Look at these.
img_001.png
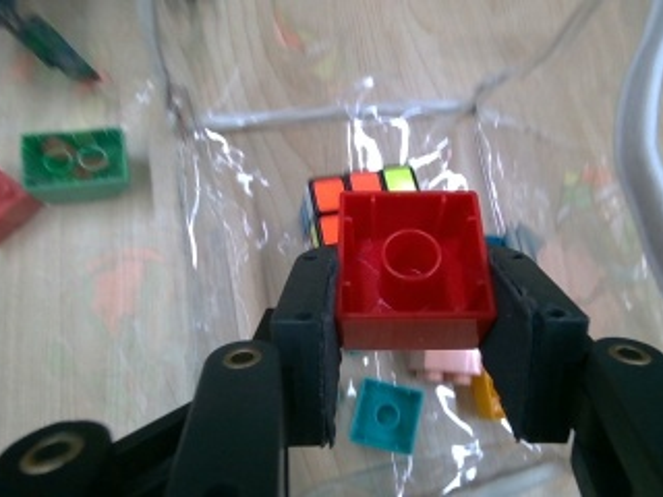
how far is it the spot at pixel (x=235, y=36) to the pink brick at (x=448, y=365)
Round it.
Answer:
25 centimeters.
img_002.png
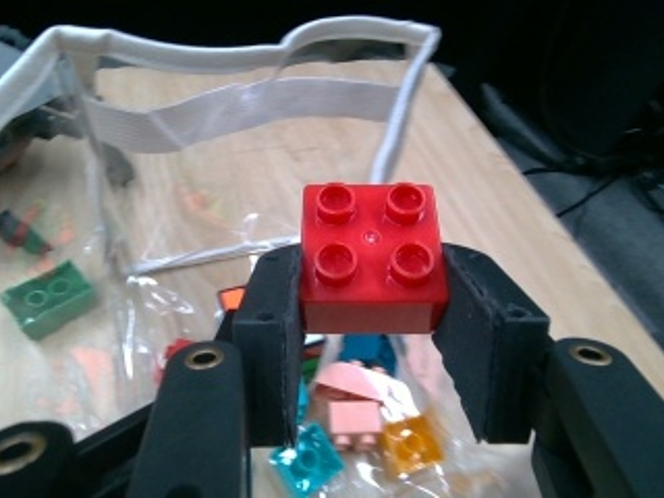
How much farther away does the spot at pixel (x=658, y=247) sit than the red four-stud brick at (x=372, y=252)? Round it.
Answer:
139 centimeters.
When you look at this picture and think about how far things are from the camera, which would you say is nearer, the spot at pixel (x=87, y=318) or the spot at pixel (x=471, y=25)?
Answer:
The spot at pixel (x=87, y=318).
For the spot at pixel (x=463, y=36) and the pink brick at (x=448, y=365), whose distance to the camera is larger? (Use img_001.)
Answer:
The spot at pixel (x=463, y=36).
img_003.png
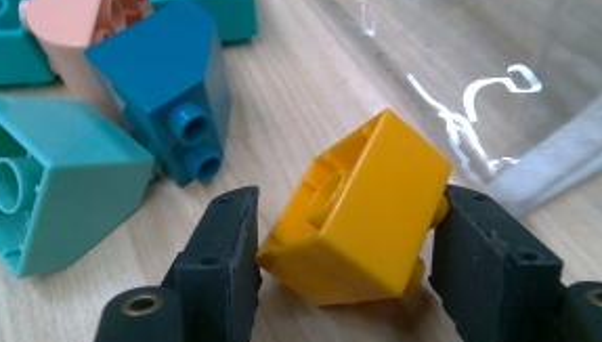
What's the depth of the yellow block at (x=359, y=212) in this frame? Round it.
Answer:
7 centimeters.
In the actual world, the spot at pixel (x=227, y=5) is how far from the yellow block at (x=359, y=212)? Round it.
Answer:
10 centimeters.
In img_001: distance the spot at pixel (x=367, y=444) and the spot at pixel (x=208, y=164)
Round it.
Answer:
18 centimeters.
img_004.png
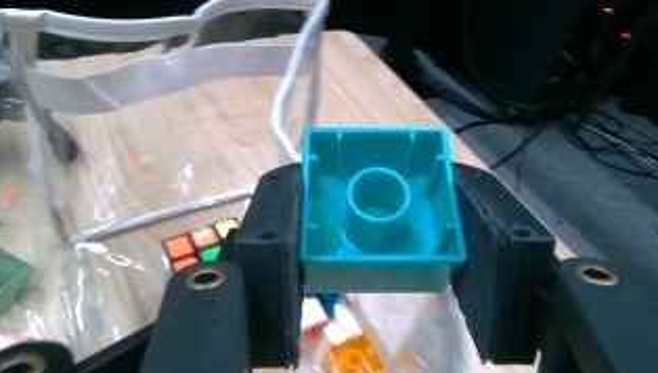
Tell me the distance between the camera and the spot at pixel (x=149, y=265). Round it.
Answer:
36 centimeters.
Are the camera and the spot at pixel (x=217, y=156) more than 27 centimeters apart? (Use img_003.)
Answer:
No.
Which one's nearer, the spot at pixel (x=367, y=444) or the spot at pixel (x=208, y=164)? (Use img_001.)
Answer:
The spot at pixel (x=367, y=444).
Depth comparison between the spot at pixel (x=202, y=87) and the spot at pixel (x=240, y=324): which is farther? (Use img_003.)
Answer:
The spot at pixel (x=202, y=87).
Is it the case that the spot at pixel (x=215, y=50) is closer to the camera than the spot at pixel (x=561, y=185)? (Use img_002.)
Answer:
Yes.
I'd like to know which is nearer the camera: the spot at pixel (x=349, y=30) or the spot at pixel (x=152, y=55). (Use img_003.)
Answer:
The spot at pixel (x=152, y=55).
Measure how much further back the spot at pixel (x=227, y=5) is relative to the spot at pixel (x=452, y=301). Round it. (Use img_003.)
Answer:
6 centimeters.
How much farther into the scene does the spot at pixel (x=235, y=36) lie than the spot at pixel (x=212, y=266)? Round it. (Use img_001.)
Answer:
5 centimeters.
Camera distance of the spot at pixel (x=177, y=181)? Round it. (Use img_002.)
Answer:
41 centimeters.
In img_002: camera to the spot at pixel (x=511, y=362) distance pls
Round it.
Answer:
7 centimeters.
